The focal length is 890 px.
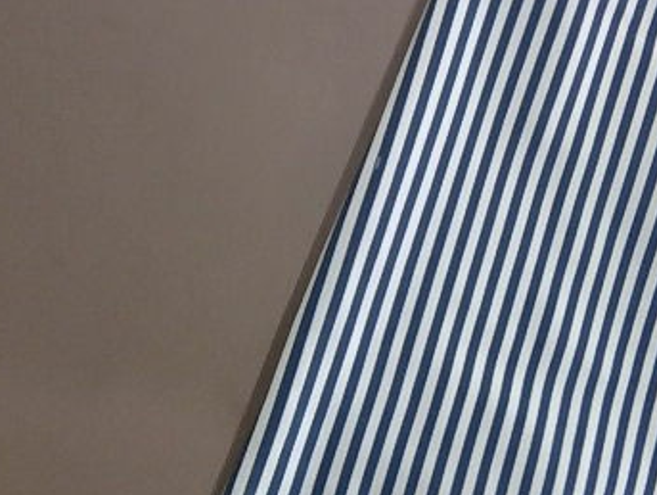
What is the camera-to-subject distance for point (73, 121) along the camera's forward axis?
269 millimetres

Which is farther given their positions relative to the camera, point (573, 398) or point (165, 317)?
point (573, 398)

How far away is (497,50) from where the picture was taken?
1.018ft

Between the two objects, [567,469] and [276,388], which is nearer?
[276,388]

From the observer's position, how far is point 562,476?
294mm

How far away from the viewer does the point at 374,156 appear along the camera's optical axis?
29.0cm

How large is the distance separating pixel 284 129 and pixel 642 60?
14.0 centimetres

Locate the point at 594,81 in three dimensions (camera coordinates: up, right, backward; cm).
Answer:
(6.0, 9.6, -31.8)

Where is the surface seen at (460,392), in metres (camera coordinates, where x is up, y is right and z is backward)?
(-0.047, 0.043, -0.289)

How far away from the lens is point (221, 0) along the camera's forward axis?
28.4 centimetres

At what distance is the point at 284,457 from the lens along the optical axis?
0.27 meters

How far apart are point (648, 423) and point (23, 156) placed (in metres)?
0.23

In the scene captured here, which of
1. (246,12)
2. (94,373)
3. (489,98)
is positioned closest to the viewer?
(94,373)

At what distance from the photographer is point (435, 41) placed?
30.2cm

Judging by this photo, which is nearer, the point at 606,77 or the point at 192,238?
the point at 192,238

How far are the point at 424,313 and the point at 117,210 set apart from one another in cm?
10.2

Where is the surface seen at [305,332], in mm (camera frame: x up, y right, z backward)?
(-27, -7, -277)

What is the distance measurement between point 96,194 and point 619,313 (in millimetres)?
182

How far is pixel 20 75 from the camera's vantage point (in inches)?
10.58

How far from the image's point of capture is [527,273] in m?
0.30

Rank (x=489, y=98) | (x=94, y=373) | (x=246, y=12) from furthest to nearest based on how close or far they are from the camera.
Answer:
(x=489, y=98)
(x=246, y=12)
(x=94, y=373)

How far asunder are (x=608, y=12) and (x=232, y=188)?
0.15m

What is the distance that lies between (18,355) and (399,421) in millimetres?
116
